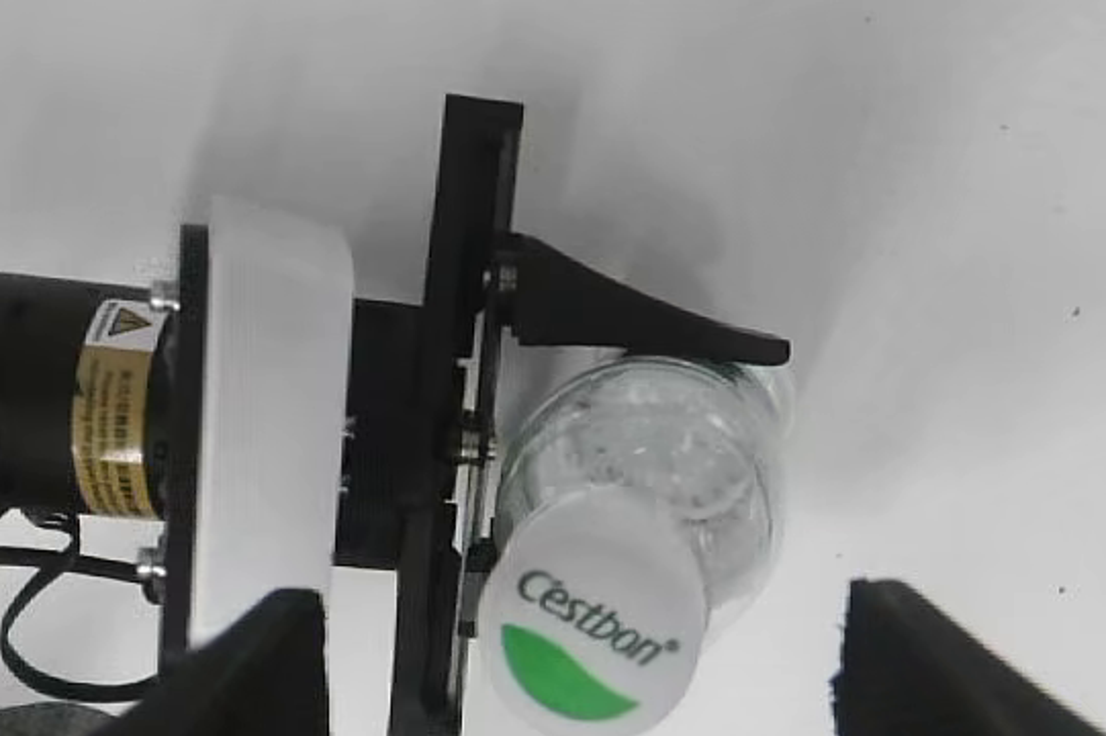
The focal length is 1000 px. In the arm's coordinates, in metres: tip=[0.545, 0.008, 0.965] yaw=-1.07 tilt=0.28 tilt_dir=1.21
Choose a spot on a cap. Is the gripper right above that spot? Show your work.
Cap: at (587, 624)
Where the gripper would land: (603, 616)
Error right in the image ≈ -0.002 m
Error up in the image ≈ -0.001 m
Image right, in the arm's axes = (cos(yaw), sin(yaw)) = (cos(-1.07), sin(-1.07)) = (0.480, -0.877)
Image up, in the arm's axes = (-sin(yaw), cos(yaw)) = (0.877, 0.480)
Move = error right × image right + error up × image up = -0.002 × (0.480, -0.877) + (-0.001) × (0.877, 0.480) = (-0.002, 0.001) m
Target = tip + move = (0.545, 0.008) + (-0.002, 0.001) = (0.543, 0.009) m
Length of the move = √((-0.002)² + 0.001²) = 0.002 m
Lined up (within 0.02 m)? 0.002 < 0.02, so yes
